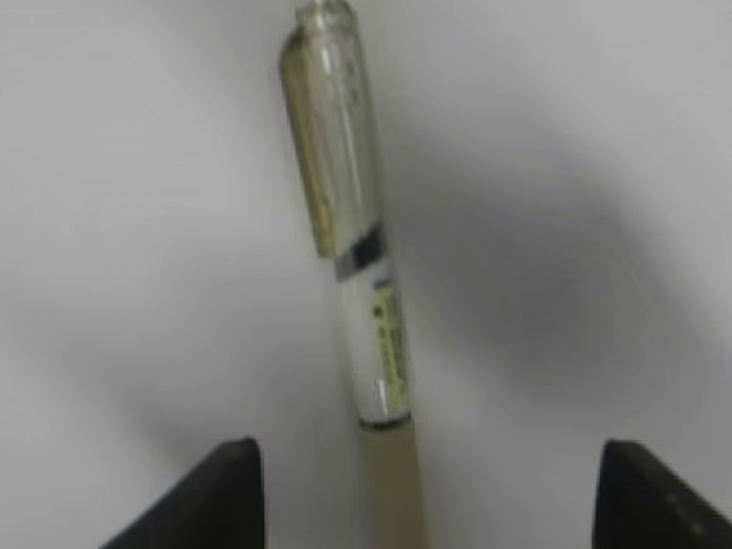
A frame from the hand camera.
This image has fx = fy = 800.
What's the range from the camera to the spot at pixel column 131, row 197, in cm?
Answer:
16.2
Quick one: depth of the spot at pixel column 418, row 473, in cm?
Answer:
17.2
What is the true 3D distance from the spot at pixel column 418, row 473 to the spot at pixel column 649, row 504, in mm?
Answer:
82
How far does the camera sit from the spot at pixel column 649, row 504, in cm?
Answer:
9.4
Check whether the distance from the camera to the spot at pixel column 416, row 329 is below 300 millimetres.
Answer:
yes
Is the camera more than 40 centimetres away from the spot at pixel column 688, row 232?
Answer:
no
